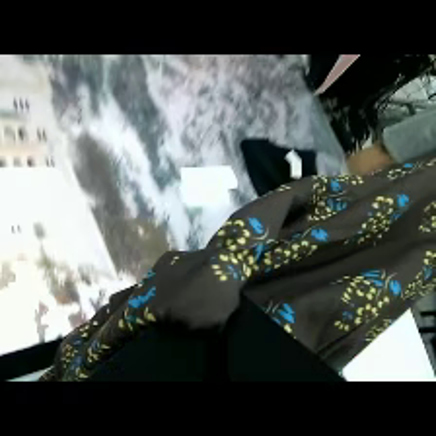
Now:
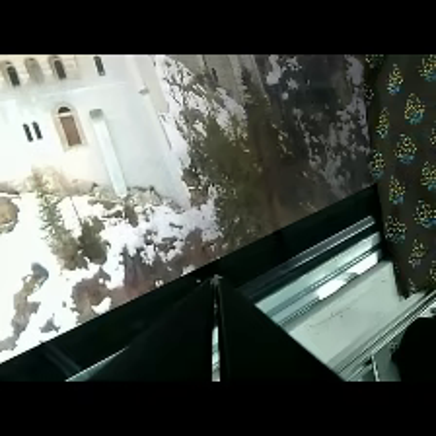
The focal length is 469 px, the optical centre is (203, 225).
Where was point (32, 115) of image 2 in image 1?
out of view
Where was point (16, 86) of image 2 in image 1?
out of view
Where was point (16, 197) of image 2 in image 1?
out of view
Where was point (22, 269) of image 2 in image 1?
out of view
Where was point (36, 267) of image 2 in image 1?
out of view
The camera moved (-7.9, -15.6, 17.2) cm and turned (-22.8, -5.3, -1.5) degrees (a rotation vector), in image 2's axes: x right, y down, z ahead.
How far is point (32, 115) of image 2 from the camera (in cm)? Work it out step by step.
Same point in image 1: out of view, so can't triangulate
Depth by eye ≈ 34.0 cm
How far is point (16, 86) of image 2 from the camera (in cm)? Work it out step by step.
Same point in image 1: out of view, so can't triangulate
Depth by eye ≈ 33.4 cm
